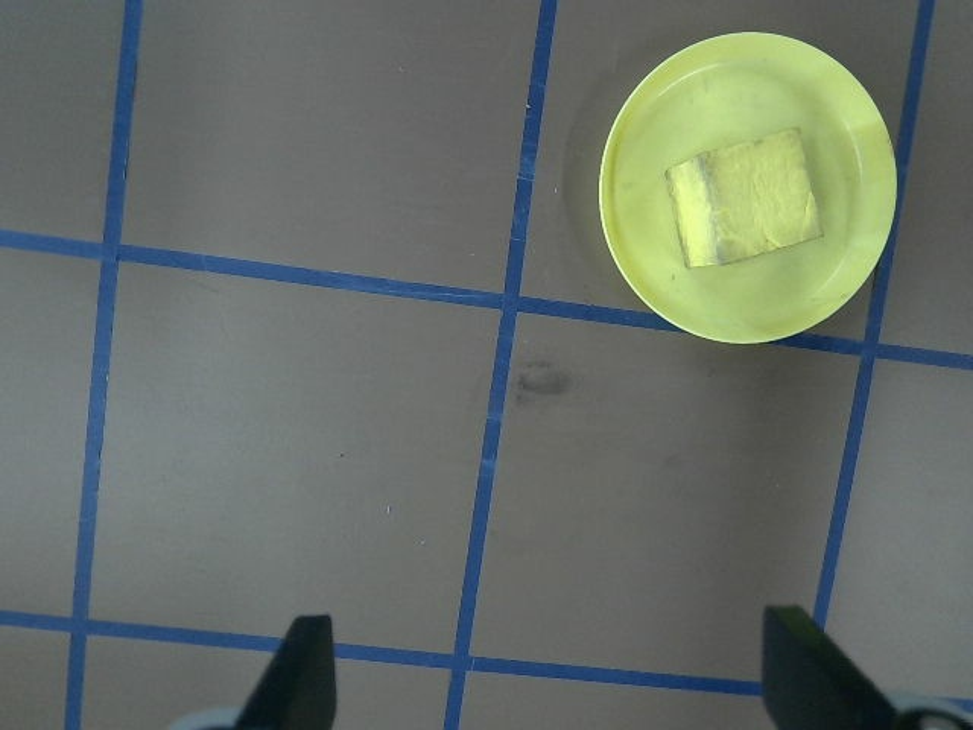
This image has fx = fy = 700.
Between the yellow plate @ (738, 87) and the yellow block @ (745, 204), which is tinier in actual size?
yellow block

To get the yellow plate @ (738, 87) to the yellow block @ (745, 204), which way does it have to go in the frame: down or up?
down

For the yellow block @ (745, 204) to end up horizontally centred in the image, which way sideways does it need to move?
left

